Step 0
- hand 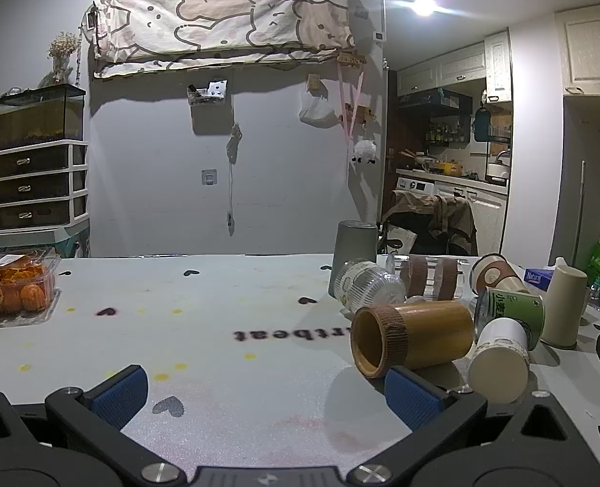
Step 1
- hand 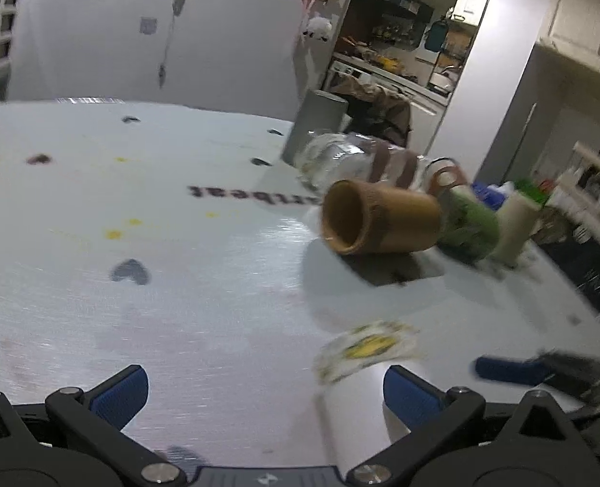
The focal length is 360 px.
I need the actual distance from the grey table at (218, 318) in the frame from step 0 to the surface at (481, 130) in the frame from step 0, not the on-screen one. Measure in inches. around 121.4 inches
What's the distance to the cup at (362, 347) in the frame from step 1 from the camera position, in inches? around 6.9 inches
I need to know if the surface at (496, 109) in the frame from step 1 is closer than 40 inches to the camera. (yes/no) no
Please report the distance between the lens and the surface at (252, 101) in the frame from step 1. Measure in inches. around 49.7 inches
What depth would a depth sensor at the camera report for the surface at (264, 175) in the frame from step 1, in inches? around 17.8 inches
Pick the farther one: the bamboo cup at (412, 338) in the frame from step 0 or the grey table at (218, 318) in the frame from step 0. the grey table
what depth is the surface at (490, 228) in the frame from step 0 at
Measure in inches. around 83.9 inches
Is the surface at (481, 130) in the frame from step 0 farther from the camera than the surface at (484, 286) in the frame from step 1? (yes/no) yes
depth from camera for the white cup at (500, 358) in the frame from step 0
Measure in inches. around 11.2 inches
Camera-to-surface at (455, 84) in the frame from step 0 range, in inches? around 99.3 inches
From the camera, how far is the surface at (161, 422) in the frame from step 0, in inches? around 9.9 inches
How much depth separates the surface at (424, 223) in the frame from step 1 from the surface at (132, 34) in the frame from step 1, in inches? around 23.2 inches
